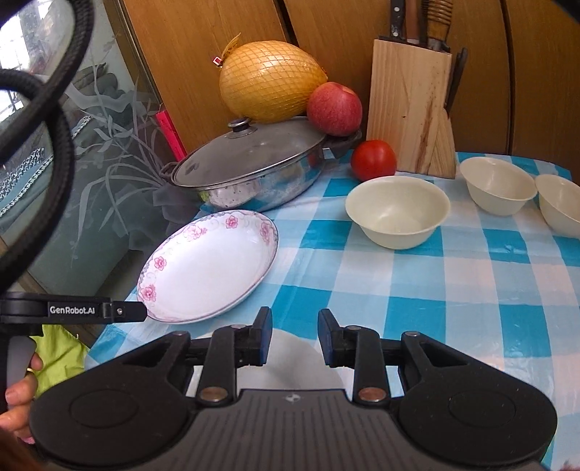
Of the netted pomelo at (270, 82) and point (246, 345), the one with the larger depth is the netted pomelo at (270, 82).
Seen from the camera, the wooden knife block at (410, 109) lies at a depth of 32.3 centimetres.
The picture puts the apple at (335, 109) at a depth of 32.4 centimetres.
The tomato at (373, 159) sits 35.6 centimetres from the camera.
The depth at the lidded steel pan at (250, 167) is 32.9 centimetres.
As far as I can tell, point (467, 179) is 27.4 centimetres from the camera.
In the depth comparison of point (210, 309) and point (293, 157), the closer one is point (210, 309).
